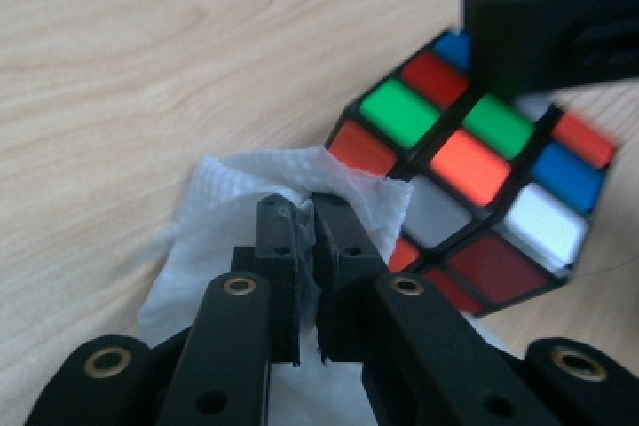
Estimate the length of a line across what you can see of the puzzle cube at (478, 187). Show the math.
Real span ≈ 5.4 cm
Edge pixels: (356, 99), (576, 258)
Span in the image = sqrt((576 - 356)^2 + (258 - 99)^2) = 271 px
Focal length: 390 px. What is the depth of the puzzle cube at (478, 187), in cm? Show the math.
Distance = focal length * real span / span in the image = 390 * 5.4 / 271 = 7.8 cm
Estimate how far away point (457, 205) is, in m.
0.079
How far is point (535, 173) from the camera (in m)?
0.085
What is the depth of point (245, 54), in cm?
17.0
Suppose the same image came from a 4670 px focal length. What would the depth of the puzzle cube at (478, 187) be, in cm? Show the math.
Distance = focal length * real span / span in the image = 4670 * 5.4 / 271 = 93.1 cm
